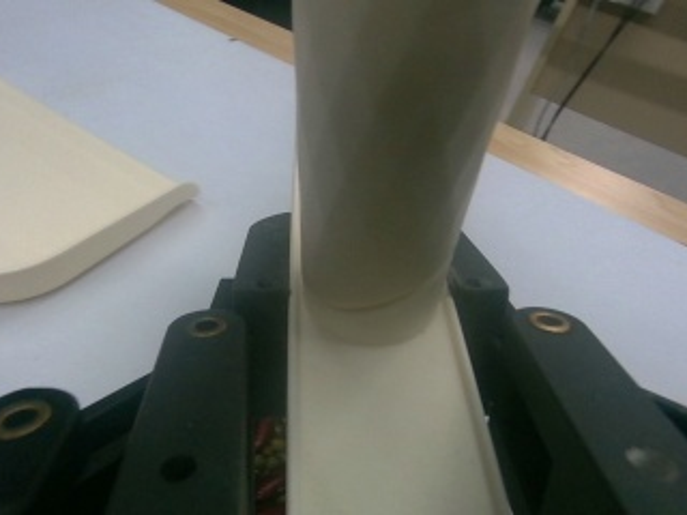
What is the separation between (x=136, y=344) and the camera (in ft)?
0.51

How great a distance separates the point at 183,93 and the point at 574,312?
24.9cm

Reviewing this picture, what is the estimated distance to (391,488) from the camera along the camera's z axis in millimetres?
65

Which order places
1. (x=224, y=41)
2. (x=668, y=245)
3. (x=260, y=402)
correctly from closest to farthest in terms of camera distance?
(x=260, y=402)
(x=668, y=245)
(x=224, y=41)

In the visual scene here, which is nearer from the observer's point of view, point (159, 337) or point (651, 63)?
point (159, 337)

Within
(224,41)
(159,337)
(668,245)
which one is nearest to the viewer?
(159,337)

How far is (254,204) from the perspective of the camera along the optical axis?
22.1 cm

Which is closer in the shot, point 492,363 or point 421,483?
point 421,483

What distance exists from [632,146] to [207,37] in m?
1.25

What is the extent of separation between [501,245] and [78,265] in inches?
7.58

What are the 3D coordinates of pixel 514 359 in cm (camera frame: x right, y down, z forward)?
(2.7, 1.6, 7.5)

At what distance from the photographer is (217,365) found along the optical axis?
65mm

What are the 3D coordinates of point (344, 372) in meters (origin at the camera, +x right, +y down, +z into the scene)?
(0.000, 0.019, 0.078)

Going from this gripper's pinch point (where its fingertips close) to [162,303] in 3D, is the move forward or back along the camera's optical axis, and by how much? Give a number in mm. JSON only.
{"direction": "forward", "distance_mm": 58}

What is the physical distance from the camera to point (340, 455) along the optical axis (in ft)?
0.22

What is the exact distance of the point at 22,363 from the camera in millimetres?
143

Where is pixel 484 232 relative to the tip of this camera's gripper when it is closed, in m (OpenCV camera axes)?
(0.070, -0.021, 0.132)

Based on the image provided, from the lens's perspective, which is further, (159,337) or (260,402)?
(159,337)

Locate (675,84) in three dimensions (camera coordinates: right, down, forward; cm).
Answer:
(78.3, -40.9, 114.5)

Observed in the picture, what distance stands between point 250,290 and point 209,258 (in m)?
0.11

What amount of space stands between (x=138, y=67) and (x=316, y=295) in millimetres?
279

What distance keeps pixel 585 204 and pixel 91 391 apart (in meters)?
0.28

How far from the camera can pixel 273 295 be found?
84 mm

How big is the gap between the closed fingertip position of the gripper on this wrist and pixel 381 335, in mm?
32

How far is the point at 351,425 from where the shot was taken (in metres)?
0.07

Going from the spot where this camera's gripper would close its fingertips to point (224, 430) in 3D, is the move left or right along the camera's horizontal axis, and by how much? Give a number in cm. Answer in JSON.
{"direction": "left", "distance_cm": 1.7}

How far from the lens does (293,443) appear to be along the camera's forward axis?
6.9 cm
